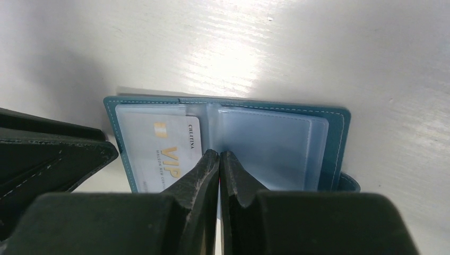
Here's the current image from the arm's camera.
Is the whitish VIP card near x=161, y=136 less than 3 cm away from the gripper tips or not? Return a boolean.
false
